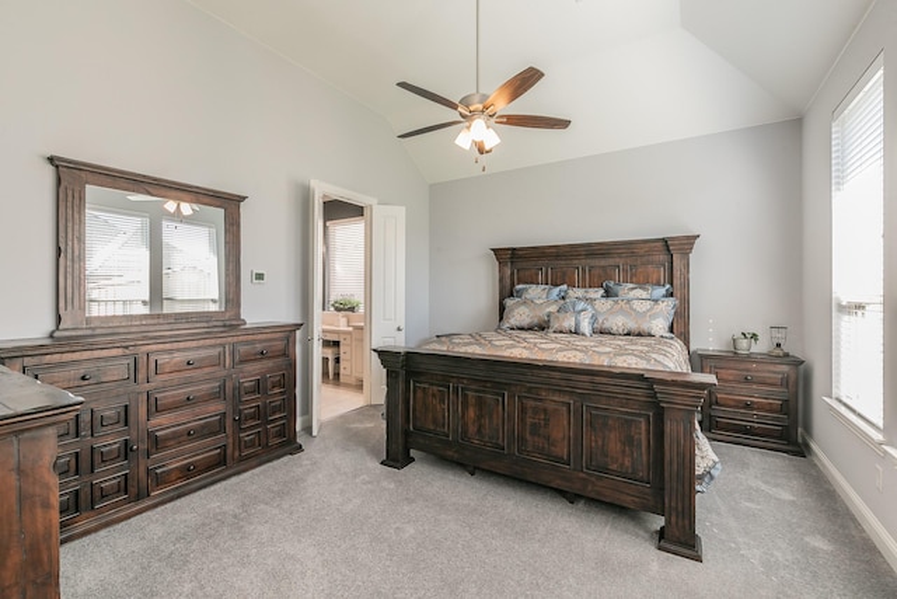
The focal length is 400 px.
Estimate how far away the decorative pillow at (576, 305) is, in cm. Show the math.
Opposite edges: (558, 308), (591, 305)
Real size ~ 31.6 cm
Size in pixels = sqrt((591 - 558)**2 + (308 - 305)**2) = 33 px
Depth = focal length * real size / size in pixels = 400 * 31.6 / 33 = 383.0 cm
